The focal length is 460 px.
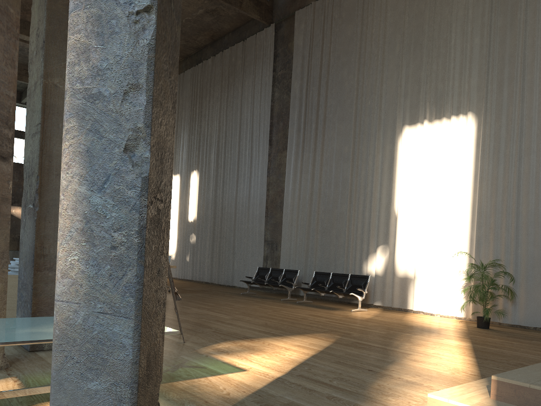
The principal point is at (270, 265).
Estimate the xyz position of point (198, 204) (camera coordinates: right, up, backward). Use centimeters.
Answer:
(-281, 237, -1808)

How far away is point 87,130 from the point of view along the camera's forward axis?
165 centimetres

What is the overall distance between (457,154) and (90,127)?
983cm

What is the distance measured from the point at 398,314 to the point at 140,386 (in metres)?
9.32

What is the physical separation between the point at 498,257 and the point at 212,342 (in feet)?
21.3

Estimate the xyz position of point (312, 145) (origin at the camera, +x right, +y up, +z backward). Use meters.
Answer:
(1.21, 3.48, -13.40)

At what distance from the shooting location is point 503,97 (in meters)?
9.36

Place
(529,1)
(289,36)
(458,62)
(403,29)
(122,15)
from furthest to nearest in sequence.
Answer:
(289,36) → (403,29) → (458,62) → (529,1) → (122,15)

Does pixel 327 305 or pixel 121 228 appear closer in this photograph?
pixel 121 228

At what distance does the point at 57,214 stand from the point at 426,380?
4079 millimetres

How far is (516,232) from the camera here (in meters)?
9.07

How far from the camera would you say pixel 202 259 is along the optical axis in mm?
17685

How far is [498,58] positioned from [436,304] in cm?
524

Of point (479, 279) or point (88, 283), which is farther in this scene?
point (479, 279)

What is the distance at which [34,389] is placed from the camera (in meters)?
3.08

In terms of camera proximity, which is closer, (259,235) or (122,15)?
(122,15)

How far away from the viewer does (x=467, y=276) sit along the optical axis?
29.7 ft

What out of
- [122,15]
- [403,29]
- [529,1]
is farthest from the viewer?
[403,29]

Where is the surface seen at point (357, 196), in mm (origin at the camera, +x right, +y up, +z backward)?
(2291, 1804, -12163)

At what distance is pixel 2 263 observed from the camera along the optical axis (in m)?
4.00

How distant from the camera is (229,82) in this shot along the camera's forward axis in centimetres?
1686

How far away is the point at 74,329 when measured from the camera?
5.46 feet

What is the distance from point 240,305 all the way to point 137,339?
29.2ft
